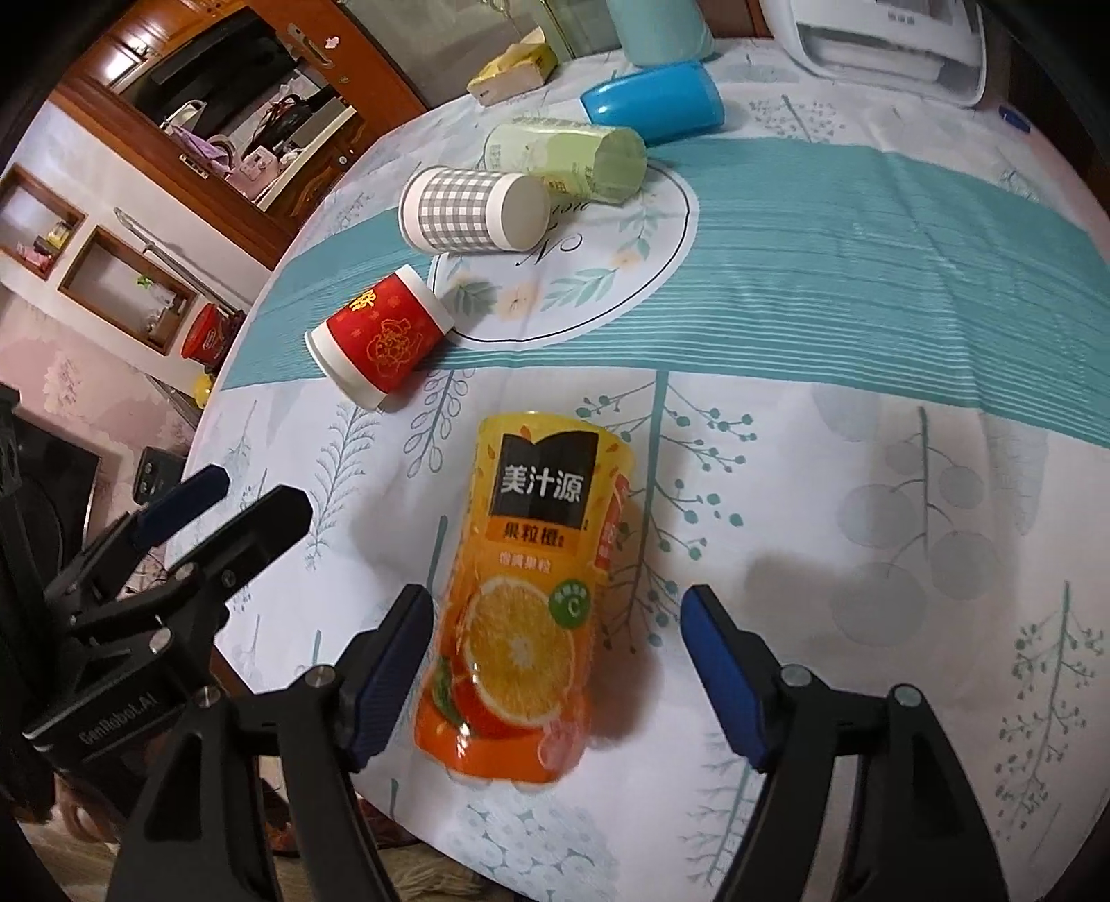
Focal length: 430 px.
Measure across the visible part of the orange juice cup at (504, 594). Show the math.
Actual size: about 4.8 cm
Edge pixels: (450, 582), (594, 614)
Apparent size = sqrt((594 - 450)^2 + (614 - 582)^2) = 148 px
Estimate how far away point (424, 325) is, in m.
0.230
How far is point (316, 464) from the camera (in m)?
0.281
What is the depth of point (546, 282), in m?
0.243
